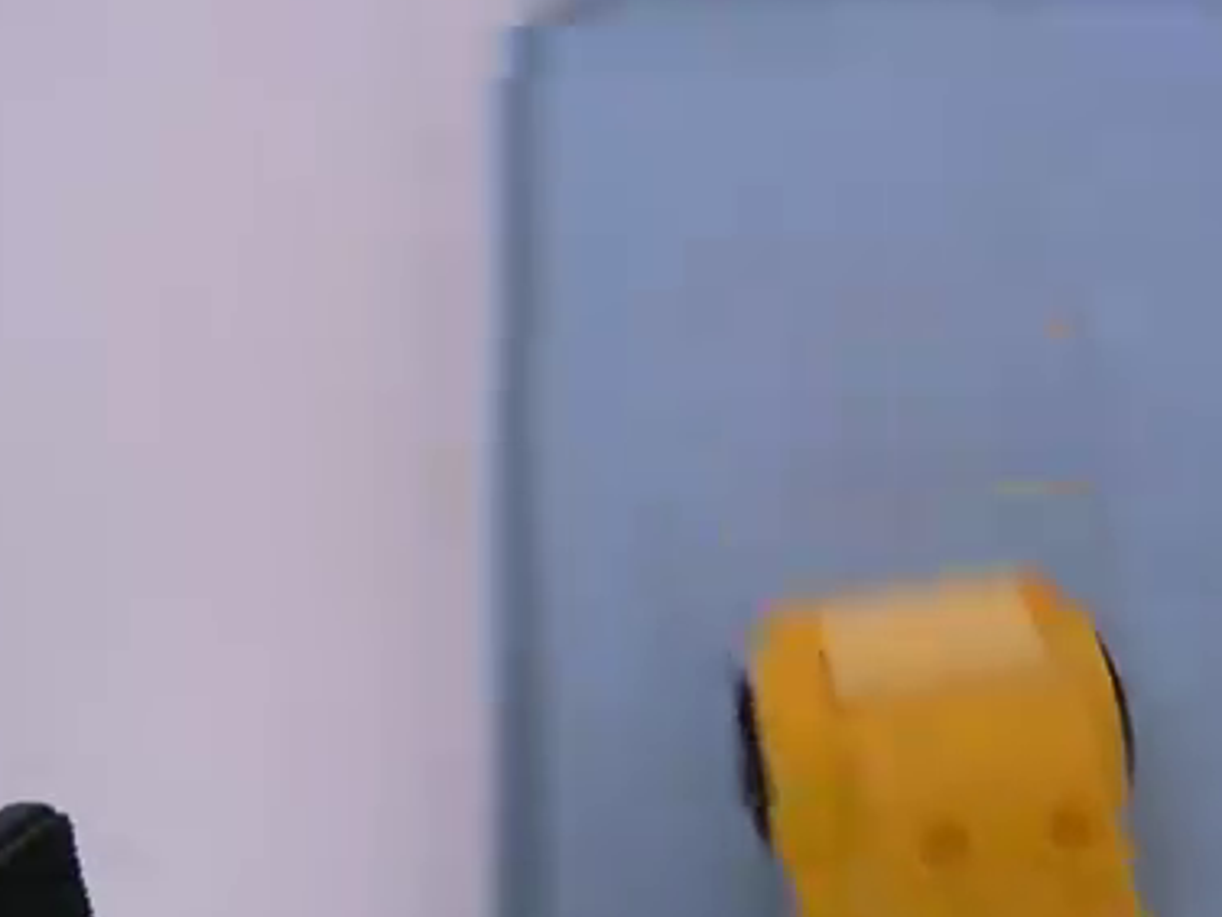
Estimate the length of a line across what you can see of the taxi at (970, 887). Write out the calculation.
Actual span ≈ 4.6 cm
Edges: (793, 916), (1127, 863)
Span in the image = √((1127 − 793)² + (916 − 863)²) = 338 px
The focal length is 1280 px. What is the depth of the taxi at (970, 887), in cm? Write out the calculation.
Distance from the camera = focal length × actual span ÷ span in the image = 1280 × 4.6 ÷ 338 = 17.4 cm
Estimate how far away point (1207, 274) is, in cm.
25.2
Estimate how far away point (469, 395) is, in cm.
25.2
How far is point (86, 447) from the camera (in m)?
0.251
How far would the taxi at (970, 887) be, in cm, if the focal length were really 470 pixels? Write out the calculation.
Distance from the camera = focal length × actual span ÷ span in the image = 470 × 4.6 ÷ 338 = 6.4 cm
